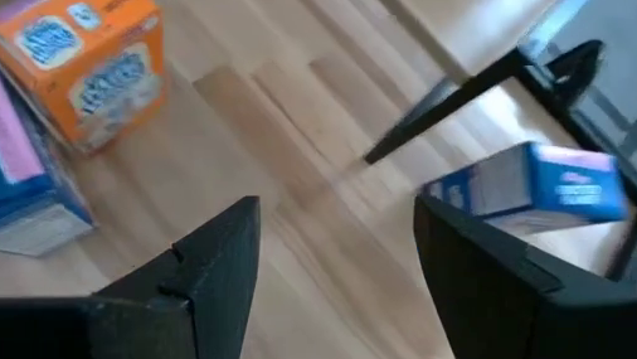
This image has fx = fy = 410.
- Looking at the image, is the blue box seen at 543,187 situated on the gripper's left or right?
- right
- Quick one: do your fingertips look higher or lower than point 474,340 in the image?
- higher
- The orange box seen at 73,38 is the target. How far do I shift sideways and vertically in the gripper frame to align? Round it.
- 12 centimetres to the left; 4 centimetres up
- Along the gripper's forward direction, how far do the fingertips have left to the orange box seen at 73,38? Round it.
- 10 centimetres
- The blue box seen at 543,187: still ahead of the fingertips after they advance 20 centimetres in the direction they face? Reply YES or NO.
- NO
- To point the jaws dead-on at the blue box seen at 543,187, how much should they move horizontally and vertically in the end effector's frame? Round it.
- 13 centimetres to the right; 5 centimetres down
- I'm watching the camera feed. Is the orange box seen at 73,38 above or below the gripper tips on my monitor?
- above
